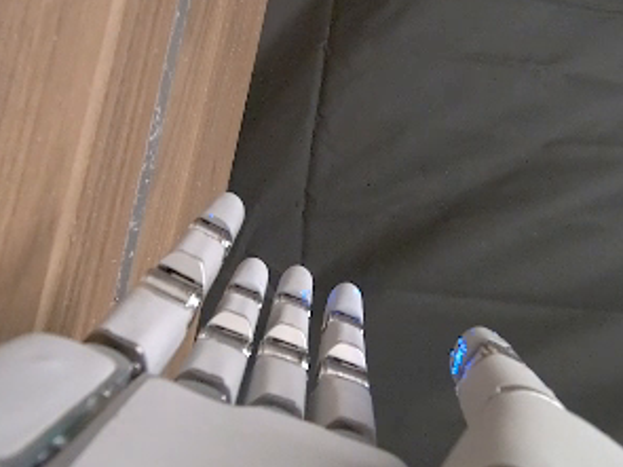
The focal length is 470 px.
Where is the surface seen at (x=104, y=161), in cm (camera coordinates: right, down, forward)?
(-10.5, -3.2, 24.6)

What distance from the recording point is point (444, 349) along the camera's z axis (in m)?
0.585

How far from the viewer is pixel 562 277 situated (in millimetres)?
601

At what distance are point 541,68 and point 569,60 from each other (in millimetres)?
38

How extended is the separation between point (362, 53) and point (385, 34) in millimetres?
37

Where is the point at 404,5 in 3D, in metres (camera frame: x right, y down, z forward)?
(0.117, -0.258, 0.623)

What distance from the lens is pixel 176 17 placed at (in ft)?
1.026

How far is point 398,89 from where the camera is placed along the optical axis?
0.613 metres

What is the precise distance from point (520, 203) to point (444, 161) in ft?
0.364

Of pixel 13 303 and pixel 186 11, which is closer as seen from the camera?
pixel 13 303

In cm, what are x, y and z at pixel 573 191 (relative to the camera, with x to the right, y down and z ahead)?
(33.9, -4.7, 61.2)

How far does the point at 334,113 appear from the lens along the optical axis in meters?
0.607

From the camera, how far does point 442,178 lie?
1.988 ft

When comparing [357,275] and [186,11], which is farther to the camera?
[357,275]

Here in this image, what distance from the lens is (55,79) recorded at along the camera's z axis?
194 millimetres

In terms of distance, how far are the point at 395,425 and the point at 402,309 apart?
0.137m

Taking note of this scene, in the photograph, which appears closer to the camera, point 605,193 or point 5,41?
point 5,41

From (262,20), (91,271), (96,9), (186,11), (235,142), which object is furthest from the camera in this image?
(262,20)

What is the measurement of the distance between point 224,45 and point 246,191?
0.185 meters

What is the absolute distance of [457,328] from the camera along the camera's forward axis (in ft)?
1.931

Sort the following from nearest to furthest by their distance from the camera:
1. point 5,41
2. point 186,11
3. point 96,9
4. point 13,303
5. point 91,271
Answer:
point 5,41, point 13,303, point 96,9, point 91,271, point 186,11

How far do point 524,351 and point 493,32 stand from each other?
1.239 feet

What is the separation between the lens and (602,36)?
633mm
